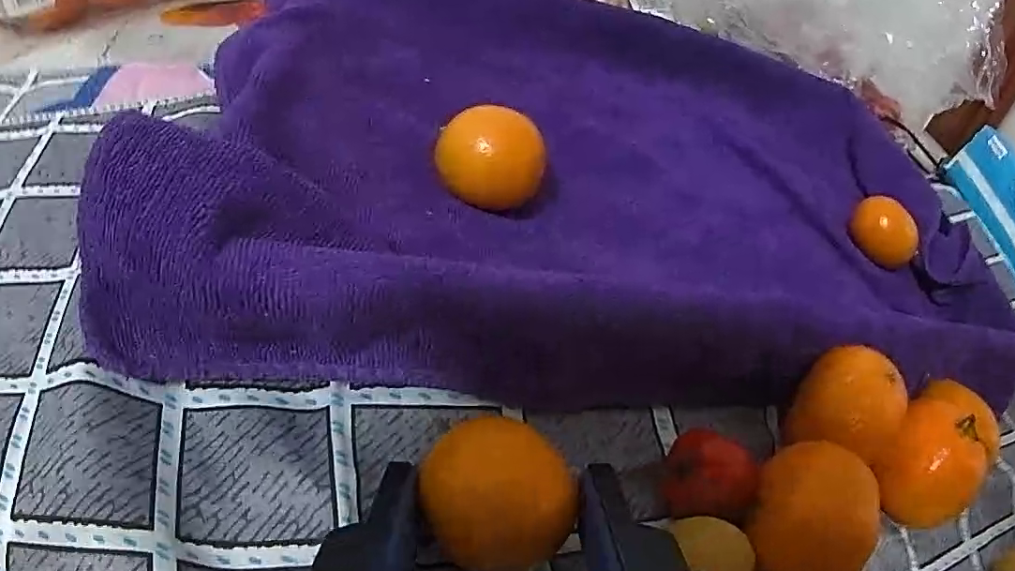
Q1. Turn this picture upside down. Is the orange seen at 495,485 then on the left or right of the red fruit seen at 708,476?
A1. right

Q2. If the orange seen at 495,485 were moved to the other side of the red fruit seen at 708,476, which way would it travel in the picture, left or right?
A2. right

